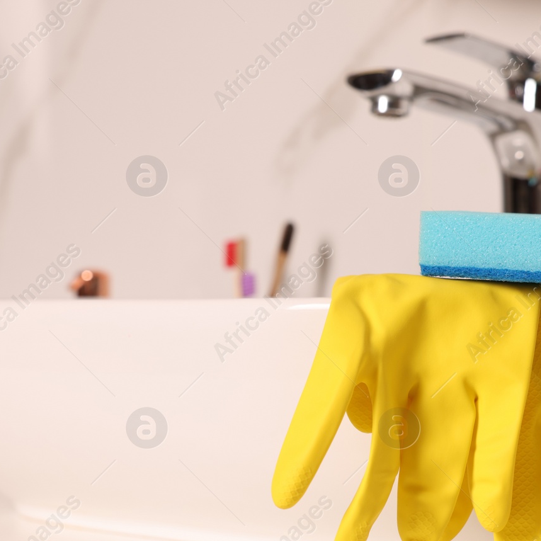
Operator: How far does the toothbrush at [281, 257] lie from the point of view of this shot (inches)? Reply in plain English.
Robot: I'd estimate 35.4 inches.
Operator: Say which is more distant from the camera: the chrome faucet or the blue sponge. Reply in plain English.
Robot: That's the chrome faucet.
